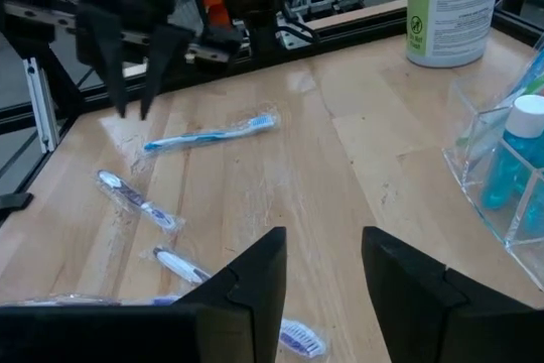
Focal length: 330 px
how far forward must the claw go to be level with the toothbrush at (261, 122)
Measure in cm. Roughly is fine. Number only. 33
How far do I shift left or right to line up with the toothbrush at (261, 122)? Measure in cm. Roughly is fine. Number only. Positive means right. -5
